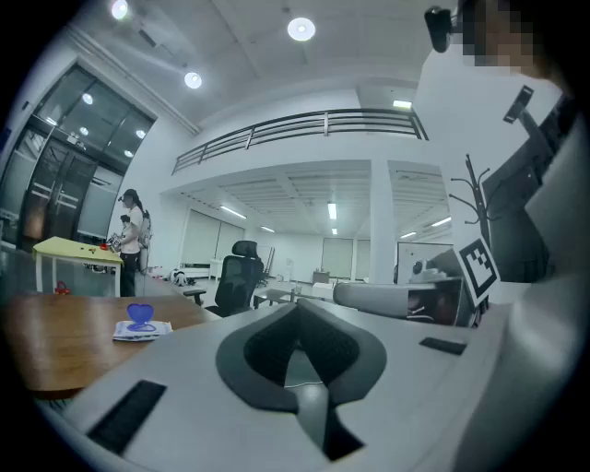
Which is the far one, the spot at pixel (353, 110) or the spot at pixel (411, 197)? the spot at pixel (411, 197)
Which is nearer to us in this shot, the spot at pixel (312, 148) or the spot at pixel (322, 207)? the spot at pixel (312, 148)
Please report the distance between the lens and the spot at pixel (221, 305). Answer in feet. about 4 ft
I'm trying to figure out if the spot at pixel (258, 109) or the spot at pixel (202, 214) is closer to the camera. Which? the spot at pixel (258, 109)
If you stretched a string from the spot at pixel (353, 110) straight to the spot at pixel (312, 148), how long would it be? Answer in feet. about 4 ft
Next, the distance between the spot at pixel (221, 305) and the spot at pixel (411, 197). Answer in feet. about 13 ft
